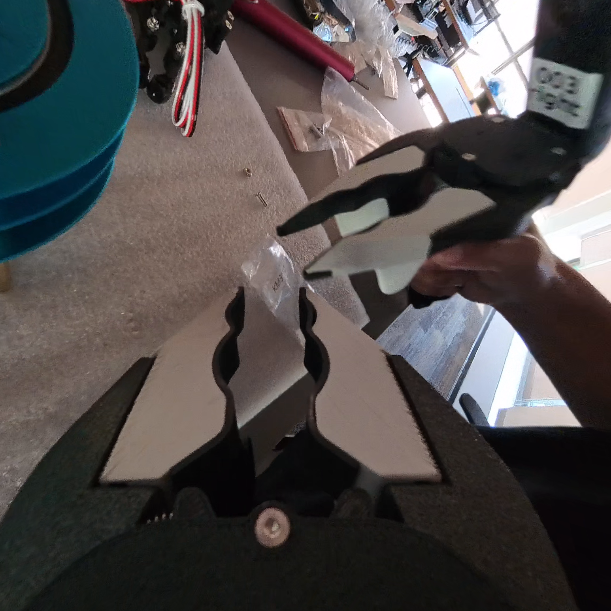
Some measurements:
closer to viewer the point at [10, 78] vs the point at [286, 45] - the point at [10, 78]
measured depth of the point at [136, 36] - 17.0 centimetres
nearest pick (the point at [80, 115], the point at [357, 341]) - the point at [80, 115]
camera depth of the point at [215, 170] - 19.3 centimetres
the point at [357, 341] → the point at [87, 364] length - 10.2 centimetres
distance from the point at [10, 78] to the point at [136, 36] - 14.4 centimetres
